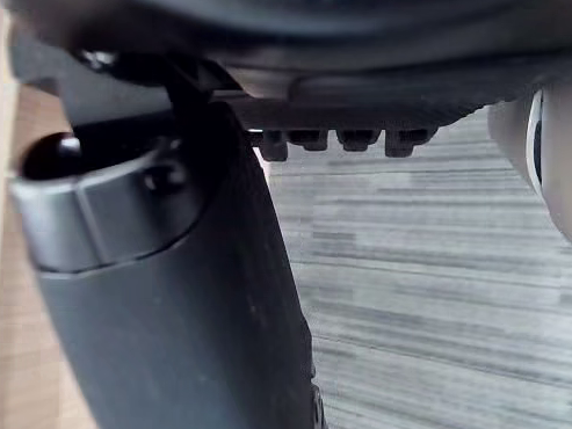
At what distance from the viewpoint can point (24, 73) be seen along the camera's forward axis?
51 mm

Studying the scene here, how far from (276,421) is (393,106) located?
0.217 feet

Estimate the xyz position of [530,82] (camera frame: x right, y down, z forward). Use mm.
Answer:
(44, -24, 61)

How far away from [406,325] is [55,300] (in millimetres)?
592

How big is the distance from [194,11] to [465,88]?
4.8 cm

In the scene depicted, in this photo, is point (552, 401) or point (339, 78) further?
point (552, 401)

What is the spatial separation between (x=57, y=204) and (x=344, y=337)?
63.7 cm

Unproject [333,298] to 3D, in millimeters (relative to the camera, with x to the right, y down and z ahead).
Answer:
(88, 157, 641)

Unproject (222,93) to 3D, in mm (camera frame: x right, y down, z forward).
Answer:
(-11, -22, 65)

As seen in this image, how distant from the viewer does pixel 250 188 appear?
0.062m

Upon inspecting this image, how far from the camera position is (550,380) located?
45.8cm

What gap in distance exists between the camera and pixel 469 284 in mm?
519

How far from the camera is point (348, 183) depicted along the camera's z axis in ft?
2.085

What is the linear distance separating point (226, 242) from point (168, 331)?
15 millimetres

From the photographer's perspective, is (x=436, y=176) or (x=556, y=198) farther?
(x=436, y=176)

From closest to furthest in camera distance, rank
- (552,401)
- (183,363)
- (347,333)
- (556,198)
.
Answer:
(183,363) < (556,198) < (552,401) < (347,333)

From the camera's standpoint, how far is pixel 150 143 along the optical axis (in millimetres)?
50

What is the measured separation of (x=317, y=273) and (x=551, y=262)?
14.58 inches

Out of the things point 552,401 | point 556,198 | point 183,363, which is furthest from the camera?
point 552,401

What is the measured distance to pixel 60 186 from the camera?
0.044 m

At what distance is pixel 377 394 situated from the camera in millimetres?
587

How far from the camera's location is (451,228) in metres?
0.536

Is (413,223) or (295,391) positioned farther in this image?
(413,223)
